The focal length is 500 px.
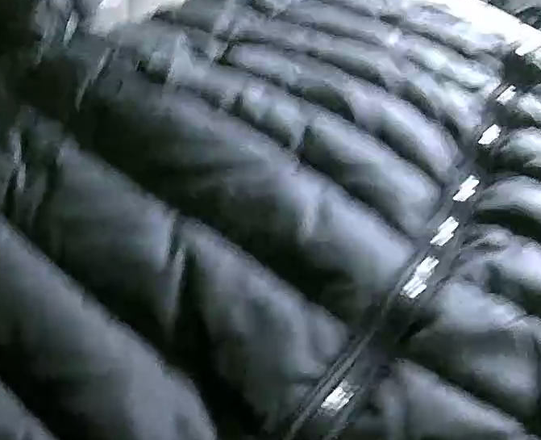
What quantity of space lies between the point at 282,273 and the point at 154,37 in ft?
0.53

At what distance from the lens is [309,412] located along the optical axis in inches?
4.95

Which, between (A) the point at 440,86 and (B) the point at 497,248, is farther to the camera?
(A) the point at 440,86

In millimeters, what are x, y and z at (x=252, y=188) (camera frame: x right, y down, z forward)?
(-6, -11, 172)

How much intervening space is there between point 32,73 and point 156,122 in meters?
0.08

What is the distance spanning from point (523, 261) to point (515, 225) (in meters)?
0.02

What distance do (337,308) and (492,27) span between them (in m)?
0.28

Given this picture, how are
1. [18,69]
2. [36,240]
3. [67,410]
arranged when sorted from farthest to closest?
1. [18,69]
2. [36,240]
3. [67,410]

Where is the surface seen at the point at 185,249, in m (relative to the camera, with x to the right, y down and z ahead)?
(-0.027, 0.009, 0.154)

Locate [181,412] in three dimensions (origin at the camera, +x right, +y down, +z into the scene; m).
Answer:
(-0.023, 0.051, 0.122)

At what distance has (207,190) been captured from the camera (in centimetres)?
17.2

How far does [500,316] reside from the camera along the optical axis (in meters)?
0.15

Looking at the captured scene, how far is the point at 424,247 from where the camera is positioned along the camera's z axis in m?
0.17

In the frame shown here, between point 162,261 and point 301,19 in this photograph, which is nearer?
point 162,261

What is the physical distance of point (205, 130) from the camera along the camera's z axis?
0.624 feet

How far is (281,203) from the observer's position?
0.17 meters

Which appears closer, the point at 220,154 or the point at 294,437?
the point at 294,437

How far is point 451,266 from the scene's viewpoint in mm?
173

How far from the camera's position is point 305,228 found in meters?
0.16

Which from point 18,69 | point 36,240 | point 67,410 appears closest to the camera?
point 67,410

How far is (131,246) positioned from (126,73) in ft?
0.34

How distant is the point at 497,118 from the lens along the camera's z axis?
241 mm

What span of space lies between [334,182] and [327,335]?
68 millimetres
